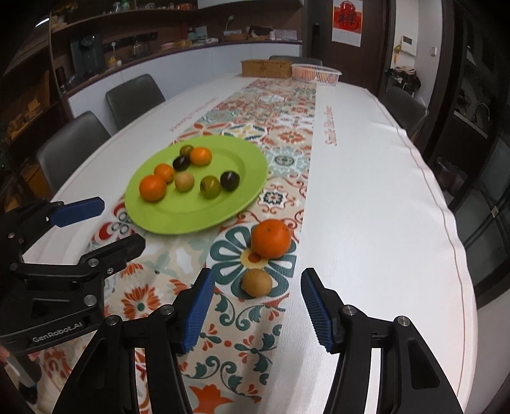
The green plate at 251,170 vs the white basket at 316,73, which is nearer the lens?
the green plate
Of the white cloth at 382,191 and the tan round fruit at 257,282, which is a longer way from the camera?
the white cloth
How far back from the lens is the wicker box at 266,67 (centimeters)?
roughly 78.9 centimeters
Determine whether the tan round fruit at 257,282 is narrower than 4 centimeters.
yes
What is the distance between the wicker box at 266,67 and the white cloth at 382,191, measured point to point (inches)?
roughly 35.9 inches
